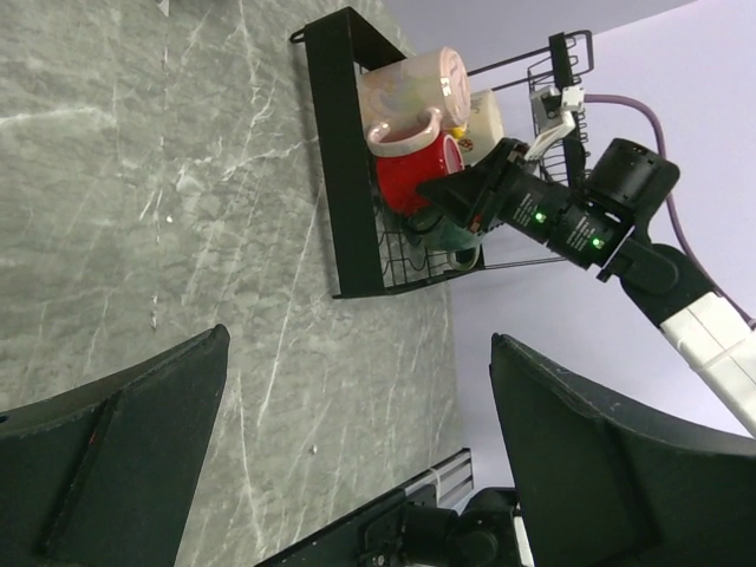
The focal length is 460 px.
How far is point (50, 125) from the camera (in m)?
0.258
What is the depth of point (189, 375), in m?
0.121
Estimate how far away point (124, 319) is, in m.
0.283
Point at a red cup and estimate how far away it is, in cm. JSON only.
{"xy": [440, 160], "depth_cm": 54.2}
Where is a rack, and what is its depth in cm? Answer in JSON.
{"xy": [350, 50], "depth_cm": 43.1}
